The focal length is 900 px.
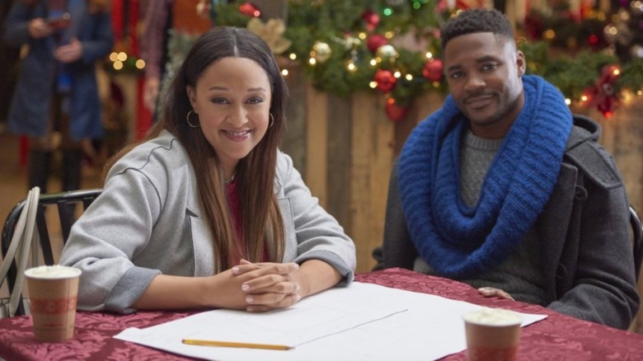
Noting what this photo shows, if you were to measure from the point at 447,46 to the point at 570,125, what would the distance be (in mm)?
398

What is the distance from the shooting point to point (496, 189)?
2400mm

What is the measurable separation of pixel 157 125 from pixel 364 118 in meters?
1.94

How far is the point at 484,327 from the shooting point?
48.8 inches

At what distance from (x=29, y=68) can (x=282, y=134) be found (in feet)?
10.8

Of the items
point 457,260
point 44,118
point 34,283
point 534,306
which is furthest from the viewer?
point 44,118

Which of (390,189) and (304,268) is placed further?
(390,189)

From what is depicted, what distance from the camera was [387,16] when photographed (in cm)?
447

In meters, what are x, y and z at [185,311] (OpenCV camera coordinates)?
(-0.25, 0.24, 1.65)

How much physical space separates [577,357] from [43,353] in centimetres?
82

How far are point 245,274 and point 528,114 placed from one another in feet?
3.73

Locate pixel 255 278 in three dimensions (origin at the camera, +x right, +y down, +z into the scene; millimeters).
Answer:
(-120, 179, 1636)

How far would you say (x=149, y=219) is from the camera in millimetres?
1799

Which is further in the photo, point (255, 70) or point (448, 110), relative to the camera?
point (448, 110)

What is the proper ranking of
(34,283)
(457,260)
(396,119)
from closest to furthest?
(34,283)
(457,260)
(396,119)

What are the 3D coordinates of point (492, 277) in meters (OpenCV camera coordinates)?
(0.45, 0.26, 2.40)

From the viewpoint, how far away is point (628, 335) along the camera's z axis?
5.00ft

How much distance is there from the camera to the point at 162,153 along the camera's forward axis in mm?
1903

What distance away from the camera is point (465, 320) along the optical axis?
4.11 feet

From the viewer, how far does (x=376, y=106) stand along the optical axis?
12.7 ft

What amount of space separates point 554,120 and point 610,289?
471 mm

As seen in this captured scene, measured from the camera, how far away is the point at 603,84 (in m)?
3.22
